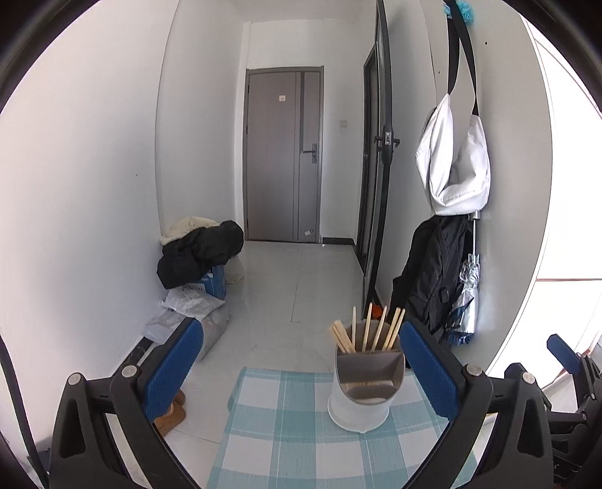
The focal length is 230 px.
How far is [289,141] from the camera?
219.9cm

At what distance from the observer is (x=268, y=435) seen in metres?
0.302

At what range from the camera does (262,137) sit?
2.200 m

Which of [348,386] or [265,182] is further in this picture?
[265,182]

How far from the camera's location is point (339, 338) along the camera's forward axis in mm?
321

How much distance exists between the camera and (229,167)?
83.58 inches

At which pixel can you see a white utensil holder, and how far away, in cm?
(359, 395), 28.7 cm

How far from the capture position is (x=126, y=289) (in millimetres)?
834

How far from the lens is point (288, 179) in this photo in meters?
2.355

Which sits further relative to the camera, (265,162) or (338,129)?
(265,162)

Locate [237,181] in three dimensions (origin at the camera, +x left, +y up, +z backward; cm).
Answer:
(67.5, 80.1, -233.6)

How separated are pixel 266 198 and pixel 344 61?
5.906ft

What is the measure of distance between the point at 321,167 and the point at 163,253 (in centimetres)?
179.4

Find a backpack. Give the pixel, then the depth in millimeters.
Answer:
(433, 271), 478 millimeters

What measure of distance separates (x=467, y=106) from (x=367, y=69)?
5.841ft

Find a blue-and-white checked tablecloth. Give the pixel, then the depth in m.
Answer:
(286, 425), 0.324 m

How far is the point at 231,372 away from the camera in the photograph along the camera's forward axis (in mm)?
897

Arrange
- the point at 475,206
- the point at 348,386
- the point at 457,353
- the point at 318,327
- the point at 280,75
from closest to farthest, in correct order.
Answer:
the point at 348,386 → the point at 475,206 → the point at 457,353 → the point at 318,327 → the point at 280,75

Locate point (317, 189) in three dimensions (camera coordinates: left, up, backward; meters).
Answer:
(-0.183, 0.704, -2.371)

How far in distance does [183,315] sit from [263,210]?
5.476 feet
